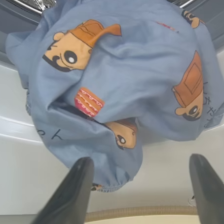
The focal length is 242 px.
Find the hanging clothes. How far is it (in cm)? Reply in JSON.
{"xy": [124, 71], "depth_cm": 14.7}
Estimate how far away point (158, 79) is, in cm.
15.3
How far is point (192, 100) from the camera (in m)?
0.176
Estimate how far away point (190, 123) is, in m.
0.190
